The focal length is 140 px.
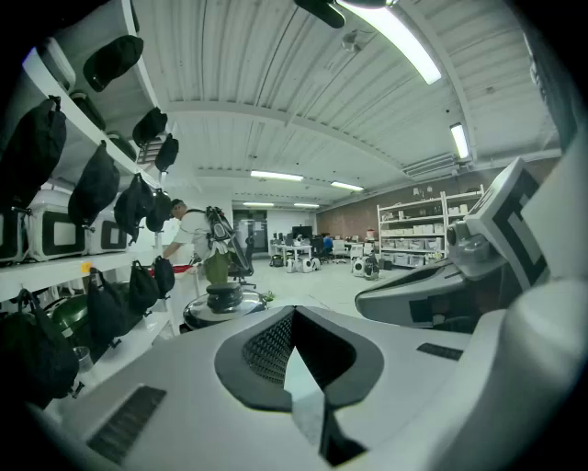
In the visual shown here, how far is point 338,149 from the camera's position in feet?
8.548

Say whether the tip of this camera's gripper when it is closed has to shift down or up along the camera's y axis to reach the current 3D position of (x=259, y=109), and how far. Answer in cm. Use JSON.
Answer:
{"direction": "up", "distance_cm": 179.5}

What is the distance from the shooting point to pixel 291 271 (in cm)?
411.5

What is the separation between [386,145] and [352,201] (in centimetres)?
296.1

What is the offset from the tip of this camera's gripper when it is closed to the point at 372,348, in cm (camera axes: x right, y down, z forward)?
(2.9, -0.3, -6.2)

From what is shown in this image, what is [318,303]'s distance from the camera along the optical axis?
2.121 m

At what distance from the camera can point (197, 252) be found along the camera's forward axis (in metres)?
1.300

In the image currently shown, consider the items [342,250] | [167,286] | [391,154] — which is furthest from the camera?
[342,250]

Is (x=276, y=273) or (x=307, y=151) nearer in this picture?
(x=307, y=151)

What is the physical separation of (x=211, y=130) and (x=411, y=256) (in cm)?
543.0

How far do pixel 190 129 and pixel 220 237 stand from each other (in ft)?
6.622

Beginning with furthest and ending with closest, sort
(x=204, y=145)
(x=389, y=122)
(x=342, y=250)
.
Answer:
(x=342, y=250) → (x=204, y=145) → (x=389, y=122)

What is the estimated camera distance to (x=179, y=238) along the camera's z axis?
118.2 centimetres

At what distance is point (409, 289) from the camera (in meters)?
0.081

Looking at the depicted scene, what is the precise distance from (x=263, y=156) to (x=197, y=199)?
8.859 ft

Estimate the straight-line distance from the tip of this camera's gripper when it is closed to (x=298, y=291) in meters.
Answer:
2.780

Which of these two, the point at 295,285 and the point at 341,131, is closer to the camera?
the point at 341,131

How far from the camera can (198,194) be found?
3.924 metres

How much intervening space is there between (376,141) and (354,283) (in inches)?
119.95

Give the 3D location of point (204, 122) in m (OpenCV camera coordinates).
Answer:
(-1.372, -1.788, 1.600)

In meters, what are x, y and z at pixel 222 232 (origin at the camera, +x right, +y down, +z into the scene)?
(-0.741, -0.048, 1.402)

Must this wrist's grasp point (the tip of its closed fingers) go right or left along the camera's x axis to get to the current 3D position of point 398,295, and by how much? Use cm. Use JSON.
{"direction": "right", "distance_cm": 7.1}

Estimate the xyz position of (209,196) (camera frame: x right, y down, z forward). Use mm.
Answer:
(-2691, -1327, 4093)

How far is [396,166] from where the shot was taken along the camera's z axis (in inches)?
113.36

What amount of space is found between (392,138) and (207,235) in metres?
3.533

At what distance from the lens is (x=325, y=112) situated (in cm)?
165.8

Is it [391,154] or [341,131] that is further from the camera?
[391,154]
